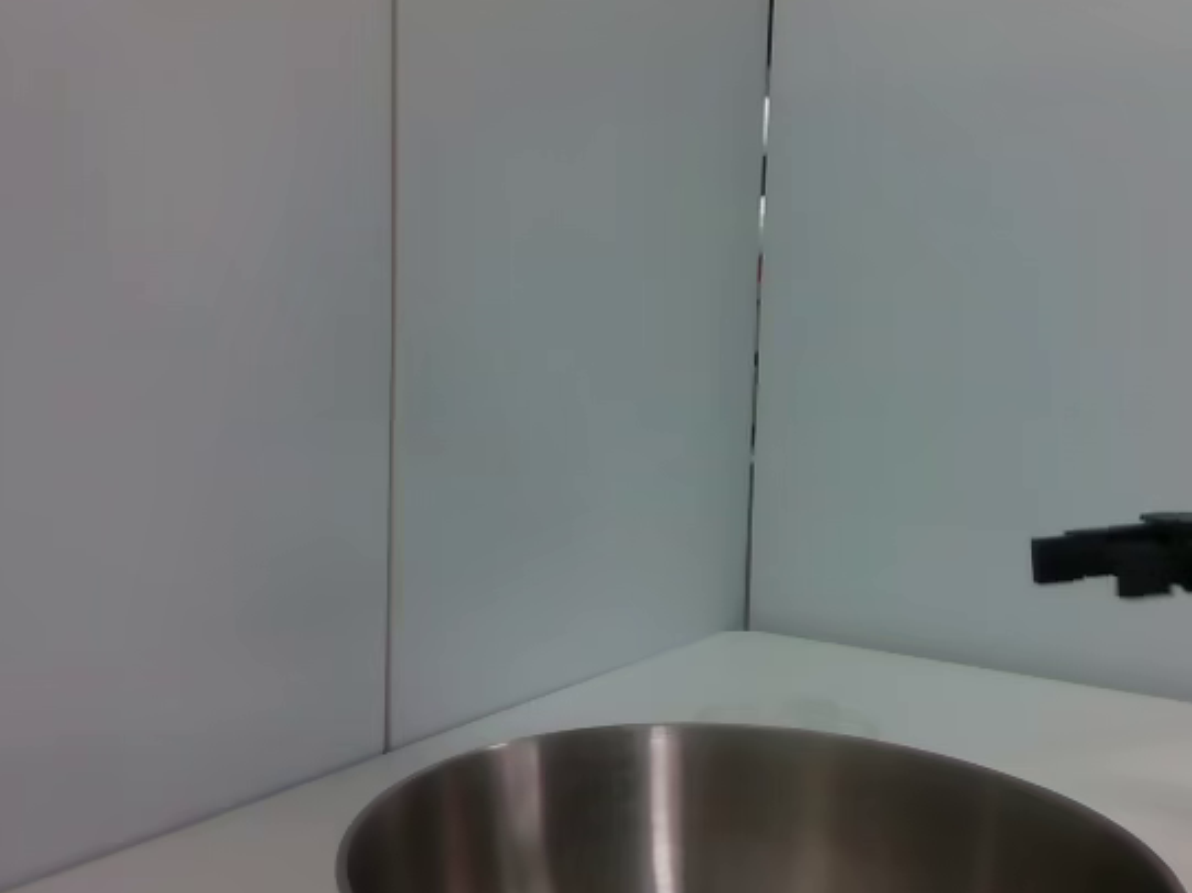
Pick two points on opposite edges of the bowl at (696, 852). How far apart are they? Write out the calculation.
True size ≈ 22.0 cm
Edge pixels: (339, 854), (1153, 854)
Apparent size = 1153 − 339 = 814 px
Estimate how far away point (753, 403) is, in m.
1.02
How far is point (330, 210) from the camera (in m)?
0.64
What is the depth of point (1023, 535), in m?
0.91
